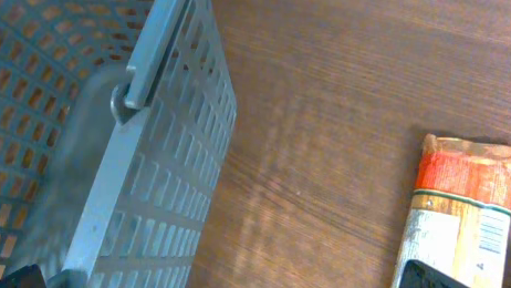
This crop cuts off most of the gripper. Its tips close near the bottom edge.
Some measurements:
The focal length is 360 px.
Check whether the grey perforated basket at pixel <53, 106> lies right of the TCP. No
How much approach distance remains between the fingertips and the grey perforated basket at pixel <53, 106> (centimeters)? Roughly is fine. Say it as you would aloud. Thirty-six centimetres
